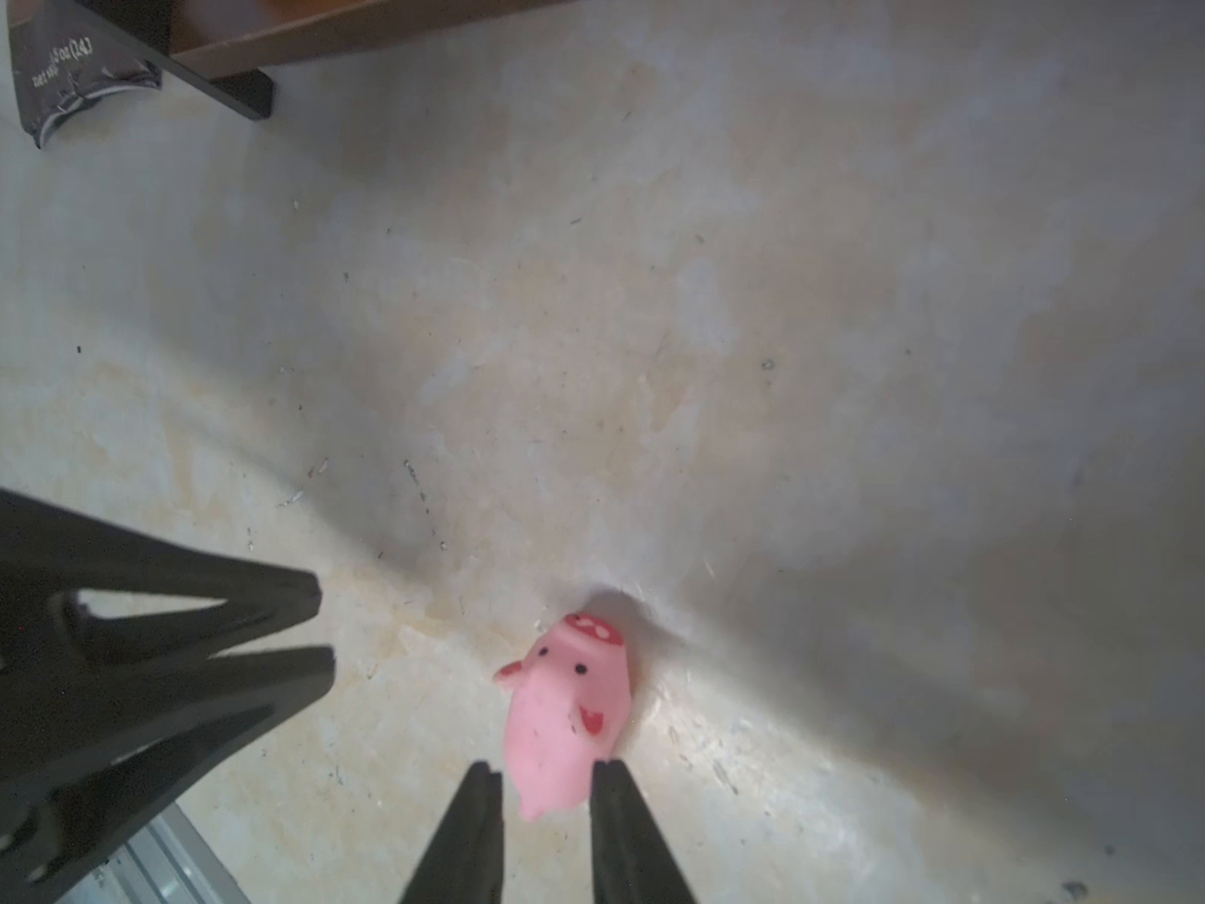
**how wide is the pink pig, more than 60 millimeters?**
Nope

